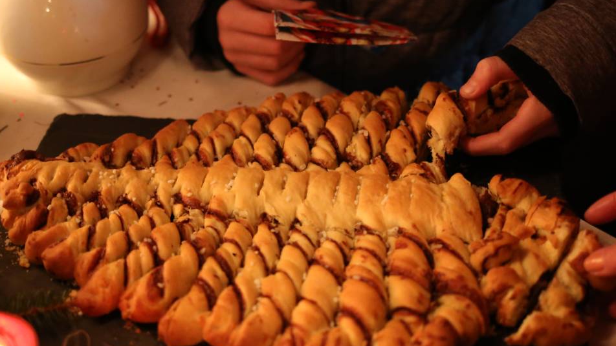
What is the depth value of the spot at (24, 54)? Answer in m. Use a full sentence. The spot at (24, 54) is at a depth of 0.918m.
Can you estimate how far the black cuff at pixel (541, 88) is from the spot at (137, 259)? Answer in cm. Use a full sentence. Going straight from the spot at (137, 259) to the black cuff at pixel (541, 88) covers 33.8cm.
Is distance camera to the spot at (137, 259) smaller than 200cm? Yes
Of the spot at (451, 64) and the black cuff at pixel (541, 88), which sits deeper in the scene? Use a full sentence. Of the spot at (451, 64) and the black cuff at pixel (541, 88), the one farther from the camera is the spot at (451, 64).
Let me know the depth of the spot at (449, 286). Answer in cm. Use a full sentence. From where the picture was taken, the spot at (449, 286) is about 70.1cm away.
